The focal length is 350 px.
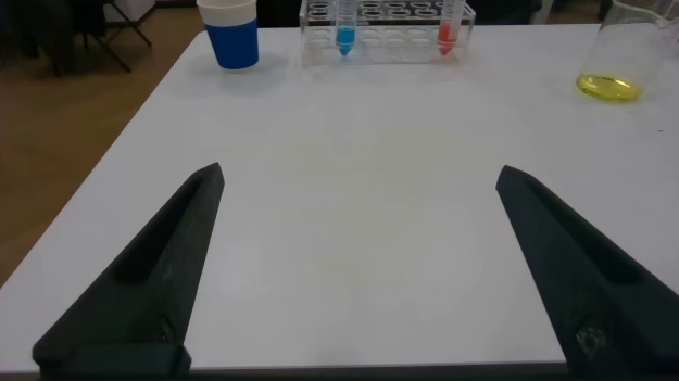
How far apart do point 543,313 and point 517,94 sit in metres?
0.309

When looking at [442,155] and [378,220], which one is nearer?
[378,220]

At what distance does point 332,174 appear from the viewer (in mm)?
342

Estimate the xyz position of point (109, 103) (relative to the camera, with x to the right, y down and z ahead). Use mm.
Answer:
(-1230, -464, 1832)

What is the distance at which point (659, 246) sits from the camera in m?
0.282

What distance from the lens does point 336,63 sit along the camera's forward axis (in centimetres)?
51.7

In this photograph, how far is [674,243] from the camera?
11.19 inches

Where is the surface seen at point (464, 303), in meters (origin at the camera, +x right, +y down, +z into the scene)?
(0.088, 0.079, 0.247)

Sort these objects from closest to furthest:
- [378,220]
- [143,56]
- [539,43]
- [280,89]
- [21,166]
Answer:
[378,220]
[280,89]
[539,43]
[21,166]
[143,56]

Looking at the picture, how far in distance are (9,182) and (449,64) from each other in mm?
1743

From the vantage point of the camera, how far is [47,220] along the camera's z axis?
48.69 inches

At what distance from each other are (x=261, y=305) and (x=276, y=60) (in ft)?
1.302

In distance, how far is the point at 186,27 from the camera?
8.743ft

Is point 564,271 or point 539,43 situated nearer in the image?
point 564,271

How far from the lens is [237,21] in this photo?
0.442 meters

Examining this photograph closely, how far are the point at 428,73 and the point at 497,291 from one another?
34.1cm

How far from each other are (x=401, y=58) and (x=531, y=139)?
0.227 meters

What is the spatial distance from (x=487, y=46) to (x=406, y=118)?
267 millimetres

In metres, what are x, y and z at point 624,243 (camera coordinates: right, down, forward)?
(0.229, 0.043, 0.284)

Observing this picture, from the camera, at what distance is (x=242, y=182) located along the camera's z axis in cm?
33.4

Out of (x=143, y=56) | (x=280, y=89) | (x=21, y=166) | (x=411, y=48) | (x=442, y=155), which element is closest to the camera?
(x=442, y=155)

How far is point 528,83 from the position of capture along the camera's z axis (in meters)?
0.477

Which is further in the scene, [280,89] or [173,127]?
[280,89]
